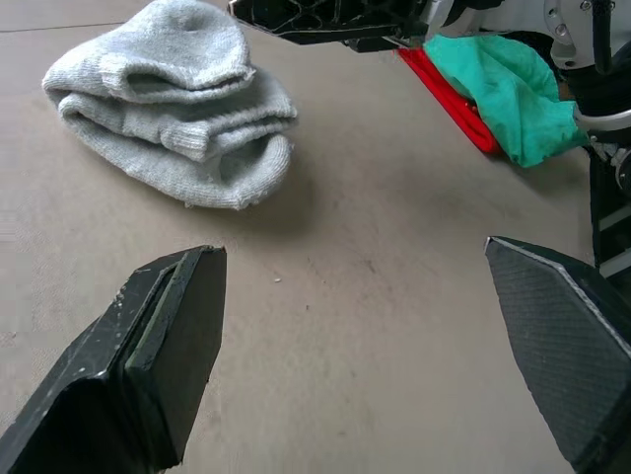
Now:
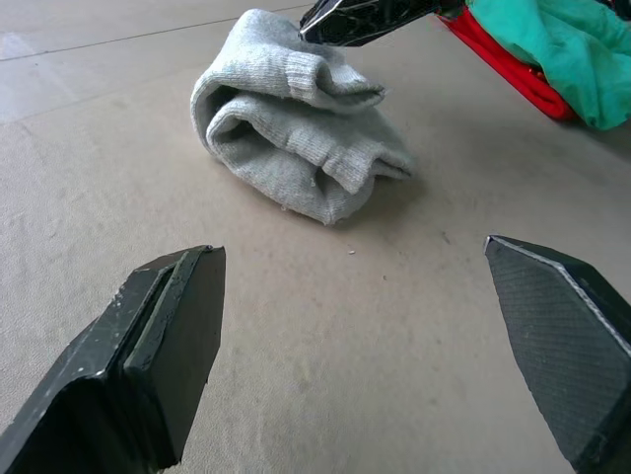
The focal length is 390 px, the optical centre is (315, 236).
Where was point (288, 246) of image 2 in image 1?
hidden
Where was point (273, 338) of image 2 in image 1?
hidden
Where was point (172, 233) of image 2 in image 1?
[88, 254]
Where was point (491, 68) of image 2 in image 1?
[432, 96]
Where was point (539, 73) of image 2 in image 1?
[474, 108]
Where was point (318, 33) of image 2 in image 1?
moved
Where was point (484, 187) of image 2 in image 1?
[412, 217]
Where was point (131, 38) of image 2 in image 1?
[61, 28]
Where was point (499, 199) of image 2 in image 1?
[425, 230]
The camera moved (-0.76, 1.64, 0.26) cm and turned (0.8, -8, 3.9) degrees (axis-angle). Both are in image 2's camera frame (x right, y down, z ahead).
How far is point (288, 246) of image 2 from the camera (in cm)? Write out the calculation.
In image 1: hidden, so can't triangulate
Estimated depth ≈ 18.0 cm
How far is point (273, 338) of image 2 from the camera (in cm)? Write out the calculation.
In image 1: hidden, so can't triangulate
Estimated depth ≈ 14.7 cm
